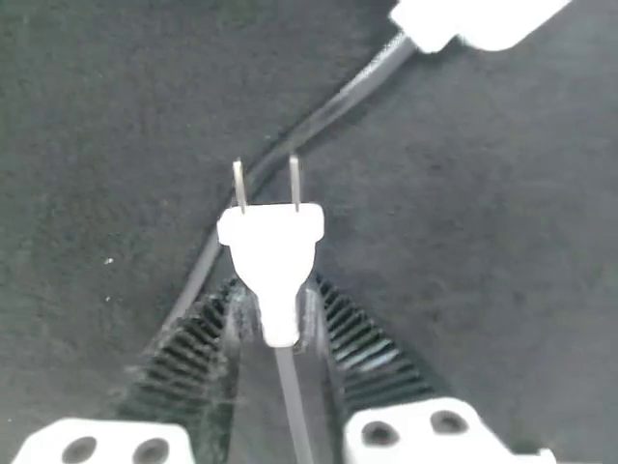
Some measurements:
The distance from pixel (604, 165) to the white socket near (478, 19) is 57 millimetres.
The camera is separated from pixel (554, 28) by 103 millimetres.
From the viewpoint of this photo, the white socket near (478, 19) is 93 millimetres away.
